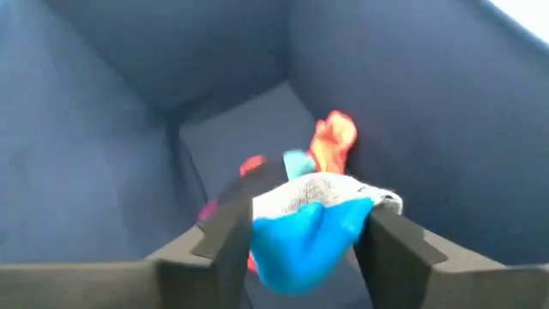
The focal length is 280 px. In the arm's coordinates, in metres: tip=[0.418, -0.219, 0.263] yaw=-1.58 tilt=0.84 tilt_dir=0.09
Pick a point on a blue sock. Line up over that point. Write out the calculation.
Blue sock: at (301, 236)
Where the gripper would land: (302, 204)
Gap right in the picture ≈ 0.000 m
Gap up in the picture ≈ -0.015 m
Picture right, in the arm's axes = (cos(yaw), sin(yaw)) = (cos(-1.58), sin(-1.58)) = (-0.009, -1.000)
Picture up, in the arm's axes = (-sin(yaw), cos(yaw)) = (1.000, -0.009)
Move = gap right * picture right + gap up * picture up = 0.000 * (-0.009, -1.000) + (-0.015) * (1.000, -0.009) = (-0.015, 0.000) m
Target = tip + move = (0.418, -0.219) + (-0.015, 0.000) = (0.403, -0.219) m
Length of the move = sqrt((-0.015)^2 + 0.000^2) = 0.015 m
Lined up before the move (within 0.02 m)? 0.015 < 0.02, so yes
